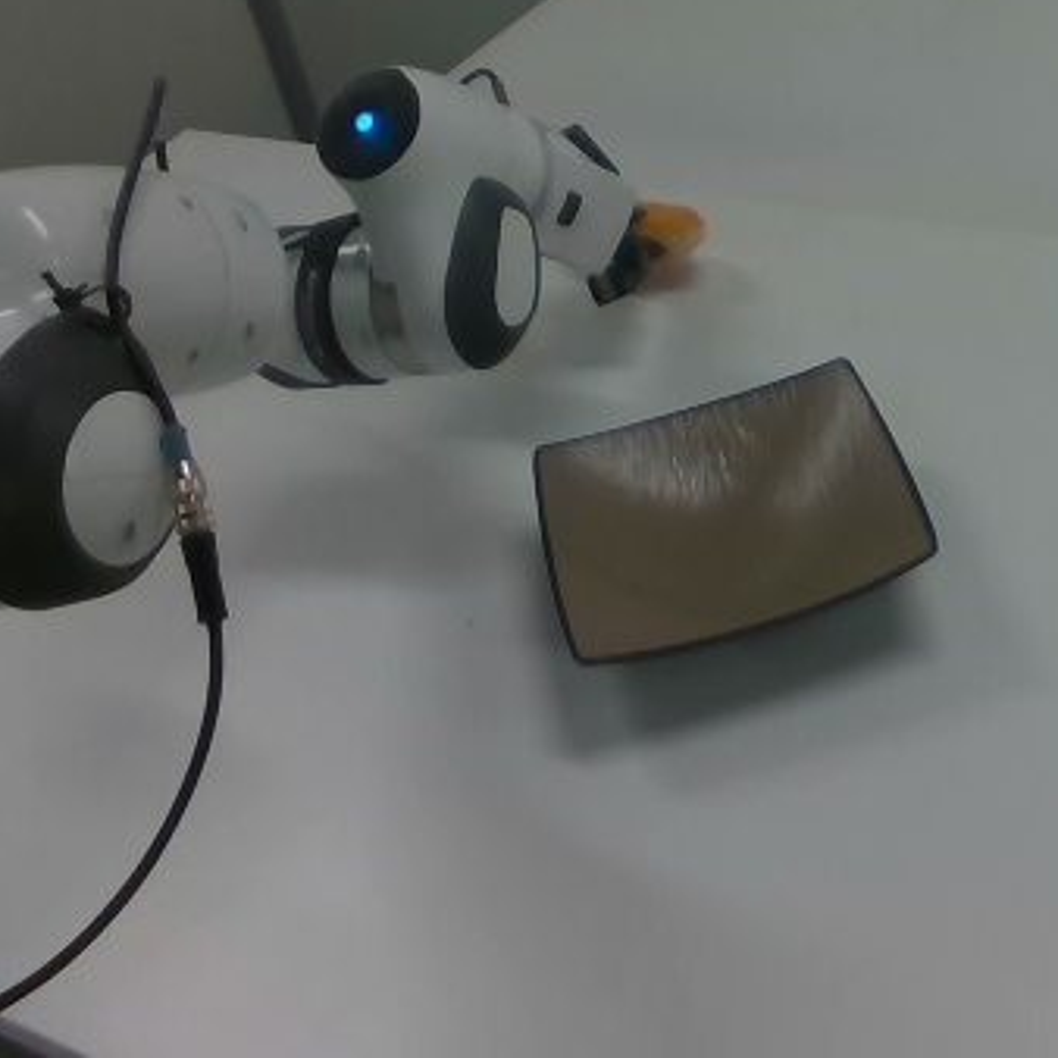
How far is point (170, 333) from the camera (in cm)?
85.1
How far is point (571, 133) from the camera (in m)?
1.338
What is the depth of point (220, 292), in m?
0.874
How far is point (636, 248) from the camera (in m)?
1.358
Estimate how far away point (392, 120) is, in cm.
107.4
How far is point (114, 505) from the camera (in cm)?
72.6
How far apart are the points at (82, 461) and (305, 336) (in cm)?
40.4
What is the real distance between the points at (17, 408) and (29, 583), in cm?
6.8
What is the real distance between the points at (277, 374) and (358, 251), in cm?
9.6
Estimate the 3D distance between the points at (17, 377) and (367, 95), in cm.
39.6
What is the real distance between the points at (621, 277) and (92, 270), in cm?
52.8
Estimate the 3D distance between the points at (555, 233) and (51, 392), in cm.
49.5
